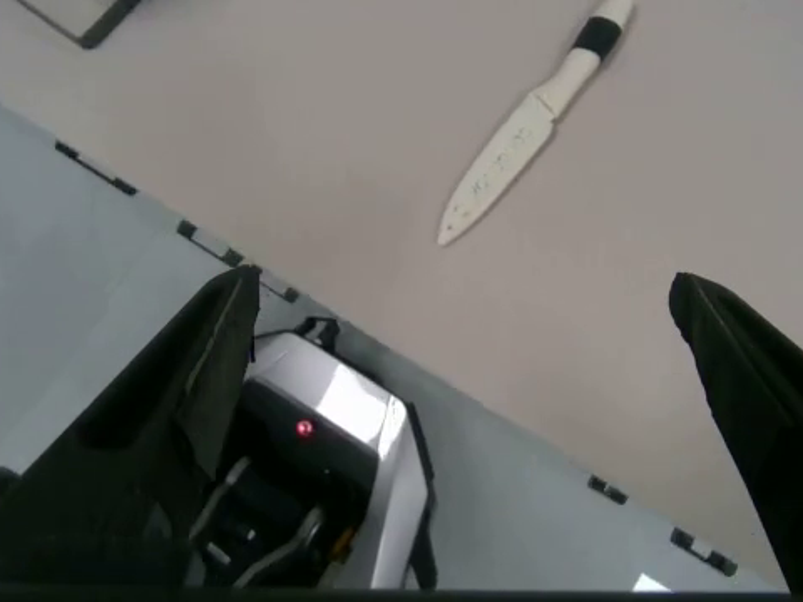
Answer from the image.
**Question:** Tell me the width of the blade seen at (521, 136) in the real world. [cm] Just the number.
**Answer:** 2.7

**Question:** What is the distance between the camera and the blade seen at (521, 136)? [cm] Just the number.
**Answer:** 35.3

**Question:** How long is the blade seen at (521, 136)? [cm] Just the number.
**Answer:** 11.2

